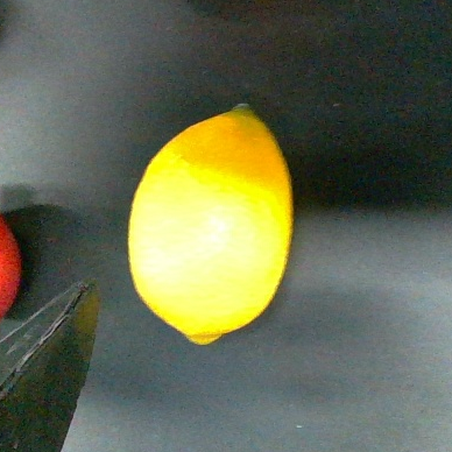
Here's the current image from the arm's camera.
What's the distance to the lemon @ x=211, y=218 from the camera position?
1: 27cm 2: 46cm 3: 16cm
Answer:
3
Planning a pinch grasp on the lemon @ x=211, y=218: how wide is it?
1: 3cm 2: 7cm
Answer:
2
